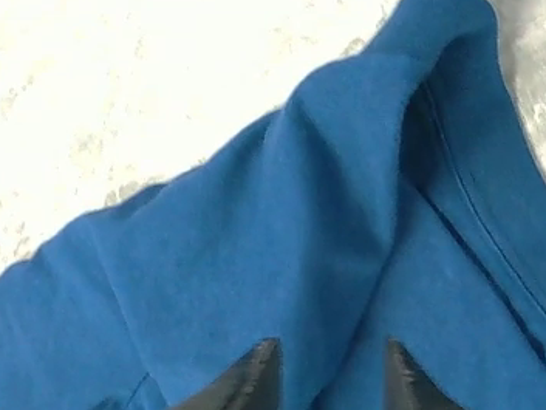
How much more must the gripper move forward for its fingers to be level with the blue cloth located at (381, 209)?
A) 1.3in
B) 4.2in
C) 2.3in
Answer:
C)
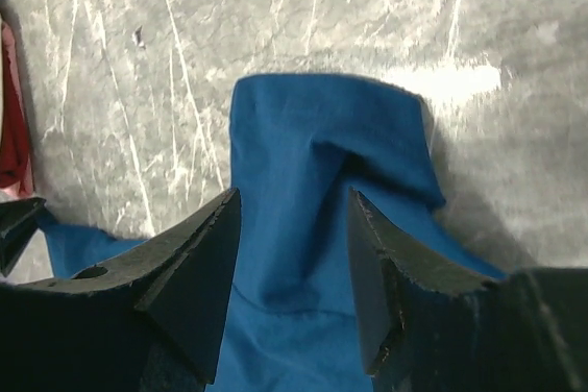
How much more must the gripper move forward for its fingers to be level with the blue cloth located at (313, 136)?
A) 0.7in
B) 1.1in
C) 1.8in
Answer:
C)
